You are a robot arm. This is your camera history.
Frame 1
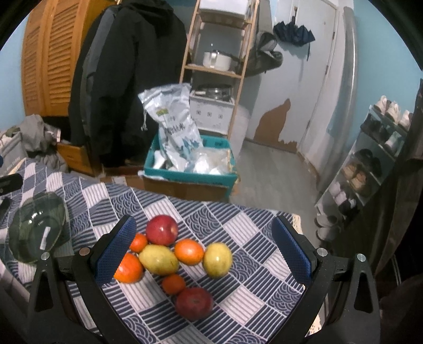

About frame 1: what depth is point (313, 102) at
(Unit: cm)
133.1 cm.
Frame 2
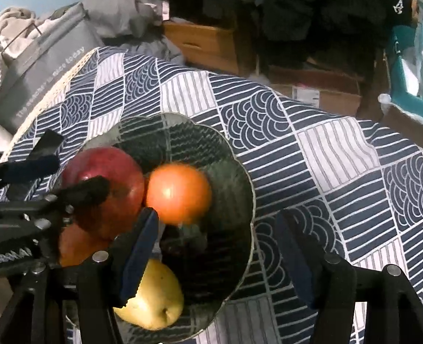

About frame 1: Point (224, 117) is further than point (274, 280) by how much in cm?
Point (224, 117) sits 46.1 cm further back.
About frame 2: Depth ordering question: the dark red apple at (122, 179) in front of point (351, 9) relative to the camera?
Yes.
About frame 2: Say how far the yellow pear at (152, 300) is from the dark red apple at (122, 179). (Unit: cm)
I'd say 9.4 cm.
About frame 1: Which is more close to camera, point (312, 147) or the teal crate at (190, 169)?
Going with the teal crate at (190, 169).
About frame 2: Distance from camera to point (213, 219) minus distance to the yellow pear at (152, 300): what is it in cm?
Depth difference is 8.4 cm.
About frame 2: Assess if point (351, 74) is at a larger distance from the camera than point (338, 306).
Yes.
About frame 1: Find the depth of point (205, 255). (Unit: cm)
30.0 cm.
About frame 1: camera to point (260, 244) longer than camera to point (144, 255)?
Yes.
